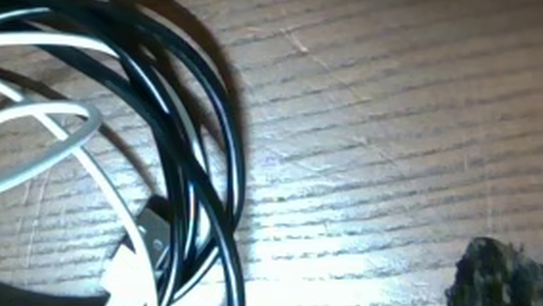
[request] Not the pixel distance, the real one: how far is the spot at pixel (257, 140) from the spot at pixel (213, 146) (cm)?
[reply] about 1.2 centimeters
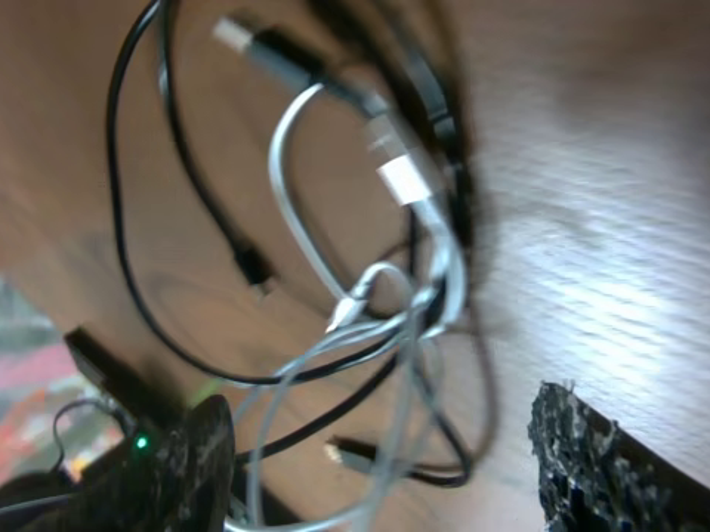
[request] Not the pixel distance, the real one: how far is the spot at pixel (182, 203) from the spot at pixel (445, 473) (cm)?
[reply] about 19.4 centimeters
